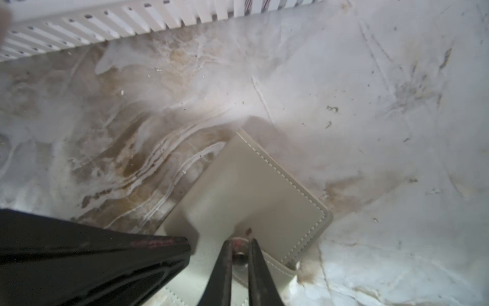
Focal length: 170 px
<question>How far forward, along the gripper's axis, is the grey card holder at [245, 200] from the tips of the jaws (m)?</question>
<answer>0.016 m</answer>
<question>Distance the end effector must still advance to draw level with the white perforated basket at [51, 24]?
[A] 0.008 m
[B] 0.015 m
[C] 0.031 m
[D] 0.004 m</question>
<answer>C</answer>
<question>To aim at the grey card holder at [245, 200], where should the TCP go, across and up or down (m)?</question>
<answer>0.002 m to the right and 0.019 m up</answer>
<question>How far is the white perforated basket at [51, 24] from the tool's pointing line, up or down, in the wrist camera image?
[A] 0.101 m down
[B] 0.101 m up</question>
<answer>B</answer>
<question>Tell me whether the white perforated basket at [51, 24] sits left of the fingers.
[A] Yes
[B] No</question>
<answer>A</answer>
